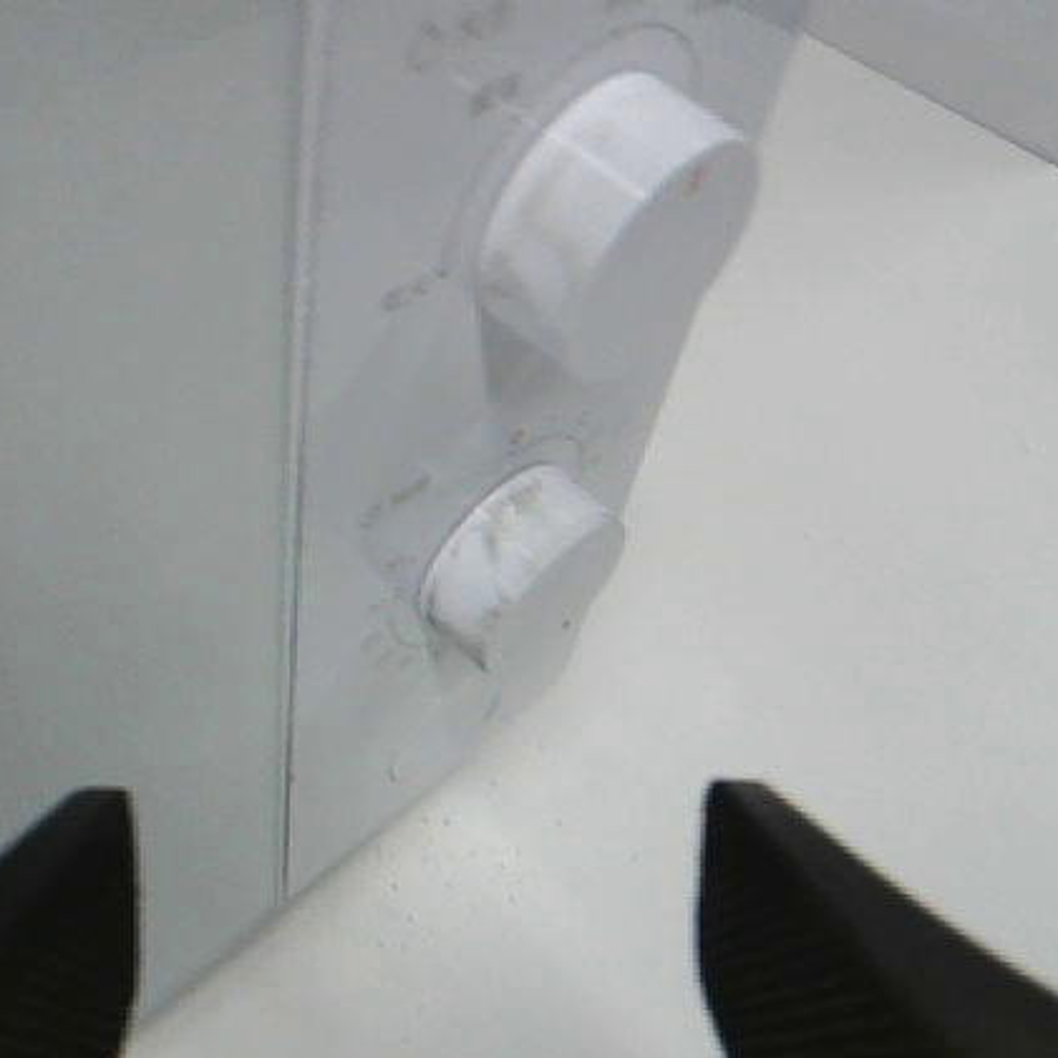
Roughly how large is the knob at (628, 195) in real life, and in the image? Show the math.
Real size ~ 4.0 cm
Edge pixels: (545, 352), (682, 96)
Size in the image = sqrt((682 - 545)**2 + (352 - 96)**2) = 290 px
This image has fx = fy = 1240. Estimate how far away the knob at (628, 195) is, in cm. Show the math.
Distance from the camera = focal length * real size / size in the image = 1240 * 4.0 / 290 = 17.1 cm
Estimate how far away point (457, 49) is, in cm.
15.0
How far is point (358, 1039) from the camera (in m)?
0.281
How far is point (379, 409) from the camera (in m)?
0.187
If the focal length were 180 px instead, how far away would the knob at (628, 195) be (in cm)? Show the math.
Distance from the camera = focal length * real size / size in the image = 180 * 4.0 / 290 = 2.5 cm
